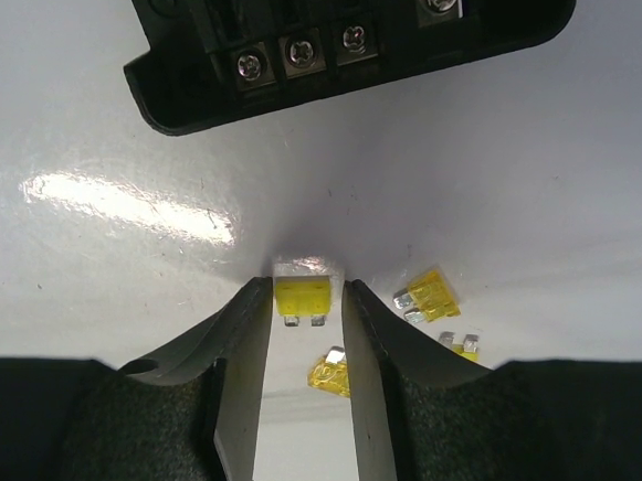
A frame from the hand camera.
The picture puts point (211, 221) at a depth of 138 millimetres.
The Euclidean distance from point (168, 139) to point (334, 200) measures 52 millimetres.
Of point (334, 200) and point (175, 13), the camera is farther from point (334, 200).
Point (309, 236) sits 141 millimetres from the camera.
Comparing point (379, 87) and point (6, 239), the smaller distance from the camera belongs to point (379, 87).
The vector from point (309, 236) to point (211, 221) has a length of 32 millimetres.
Point (168, 139) sits 124 millimetres from the camera.
